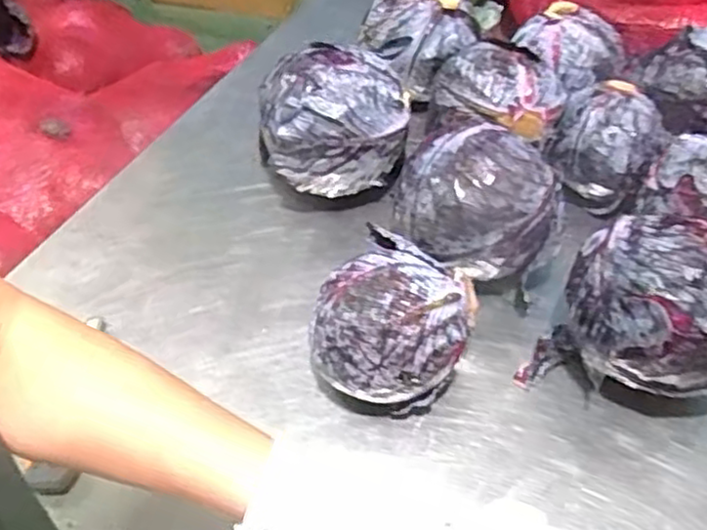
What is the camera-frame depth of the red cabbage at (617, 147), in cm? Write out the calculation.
Edge pixels: (641, 91), (573, 199)
Real size across the view ≈ 12.8 cm
Apparent size = √((641 − 573)² + (199 − 91)²) = 128 px
Focal length ≈ 710 px
Distance from the camera = focal length × real size ÷ apparent size = 710 × 12.8 ÷ 128 = 71.0 cm
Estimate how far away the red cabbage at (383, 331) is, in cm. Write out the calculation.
Edge pixels: (431, 257), (343, 398)
Real size across the view ≈ 13.2 cm
Apparent size = √((431 − 343)² + (398 − 257)²) = 166 px
Distance from the camera = focal length × real size ÷ apparent size = 710 × 13.2 ÷ 166 = 56.5 cm
